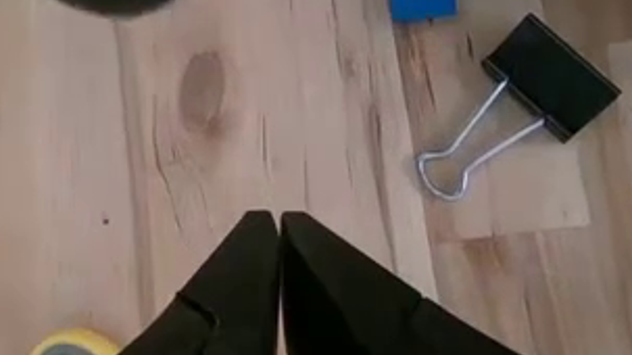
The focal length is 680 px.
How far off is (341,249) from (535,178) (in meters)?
0.126

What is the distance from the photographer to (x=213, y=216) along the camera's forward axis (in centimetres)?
21.9

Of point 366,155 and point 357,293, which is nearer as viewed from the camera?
point 357,293

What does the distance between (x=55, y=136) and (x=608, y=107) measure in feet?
0.582

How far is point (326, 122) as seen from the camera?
0.708ft

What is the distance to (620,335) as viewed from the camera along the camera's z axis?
7.64 inches

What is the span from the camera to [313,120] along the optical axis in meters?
0.217

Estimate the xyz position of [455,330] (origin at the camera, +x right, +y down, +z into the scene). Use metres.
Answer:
(0.013, 0.015, 0.070)

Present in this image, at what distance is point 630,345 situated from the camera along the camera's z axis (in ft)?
0.634

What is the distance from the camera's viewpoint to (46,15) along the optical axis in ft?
0.789

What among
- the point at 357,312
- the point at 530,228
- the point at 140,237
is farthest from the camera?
the point at 140,237

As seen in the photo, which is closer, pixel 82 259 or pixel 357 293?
pixel 357 293

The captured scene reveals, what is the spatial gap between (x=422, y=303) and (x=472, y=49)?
149 mm

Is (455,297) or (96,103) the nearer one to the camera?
(455,297)

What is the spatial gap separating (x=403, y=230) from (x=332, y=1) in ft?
0.252

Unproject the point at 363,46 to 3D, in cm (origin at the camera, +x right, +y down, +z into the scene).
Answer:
(1.5, -4.2, 21.7)

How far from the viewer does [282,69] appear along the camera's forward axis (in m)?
0.221

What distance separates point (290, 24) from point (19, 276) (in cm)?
12.8

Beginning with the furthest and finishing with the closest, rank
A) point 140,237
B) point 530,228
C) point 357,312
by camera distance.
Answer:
point 140,237 > point 530,228 > point 357,312

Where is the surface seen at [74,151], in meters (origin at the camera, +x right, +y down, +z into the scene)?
(-0.086, -0.009, 0.231)

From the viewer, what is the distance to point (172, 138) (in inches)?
8.84

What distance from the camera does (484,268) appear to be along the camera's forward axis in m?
0.202

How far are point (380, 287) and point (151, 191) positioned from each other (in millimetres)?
157
